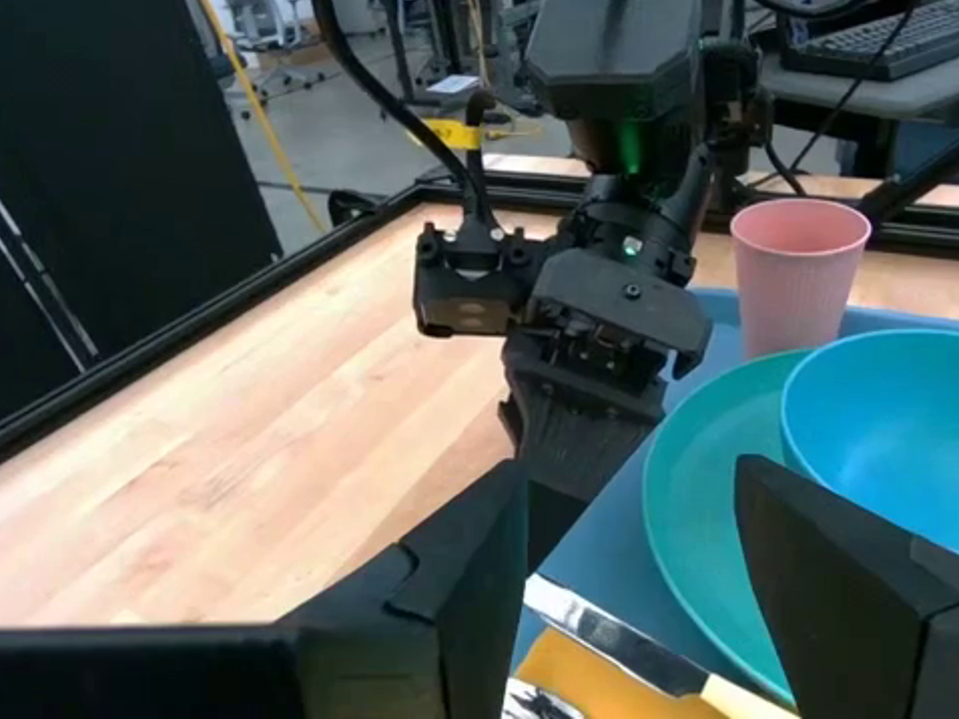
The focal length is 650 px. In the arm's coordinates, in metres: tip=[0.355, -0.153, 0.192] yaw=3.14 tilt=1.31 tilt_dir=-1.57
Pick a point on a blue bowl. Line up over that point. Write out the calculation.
Blue bowl: pixel (945, 426)
Going straight down, the gripper lands: below the picture
Error right in the picture ≈ 0.182 m
Error up in the picture ≈ 0.176 m
Picture right, in the arm's axes = (cos(yaw), sin(yaw)) = (cos(3.14), sin(3.14)) = (-1.000, 0.002)
Picture up, in the arm's axes = (-sin(yaw), cos(yaw)) = (-0.002, -1.000)
Move = error right · picture right + error up · picture up = 0.182 · (-1.000, 0.002) + 0.176 · (-0.002, -1.000) = (-0.182, -0.176) m
Goal = tip + move = (0.355, -0.153) + (-0.182, -0.176) = (0.173, -0.329) m
Distance to move = √((-0.182)² + (-0.176)²) = 0.253 m
Lined up before moving (within 0.02 m)? 0.253 ≥ 0.02, so no
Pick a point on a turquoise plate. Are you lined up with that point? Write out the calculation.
Turquoise plate: pixel (723, 426)
Going straight down, the gripper lands: below the picture
Error right in the picture ≈ 0.079 m
Error up in the picture ≈ 0.218 m
Picture right, in the arm's axes = (cos(yaw), sin(yaw)) = (cos(3.14), sin(3.14)) = (-1.000, 0.002)
Picture up, in the arm's axes = (-sin(yaw), cos(yaw)) = (-0.002, -1.000)
Move = error right · picture right + error up · picture up = 0.079 · (-1.000, 0.002) + 0.218 · (-0.002, -1.000) = (-0.079, -0.218) m
Goal = tip + move = (0.355, -0.153) + (-0.079, -0.218) = (0.276, -0.371) m
Distance to move = √((-0.079)² + (-0.218)²) = 0.232 m
Lined up (within 0.02 m)? 0.232 ≥ 0.02, so no
